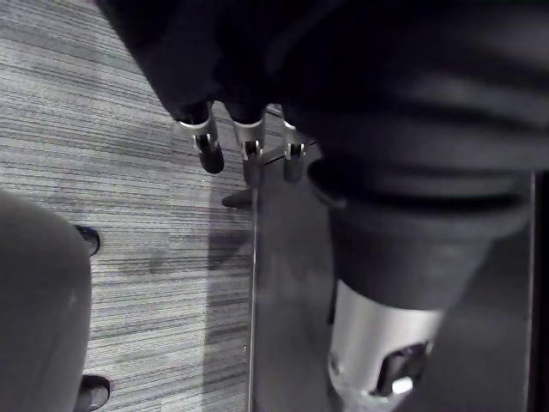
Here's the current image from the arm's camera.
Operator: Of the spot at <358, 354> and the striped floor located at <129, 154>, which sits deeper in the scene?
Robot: striped floor located at <129, 154>
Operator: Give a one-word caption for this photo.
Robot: Robotics
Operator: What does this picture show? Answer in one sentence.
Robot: A blurry close-up shows the black and silver fingers of a robotic hand above a dark flat surface, with a grey streaked floor to the left.
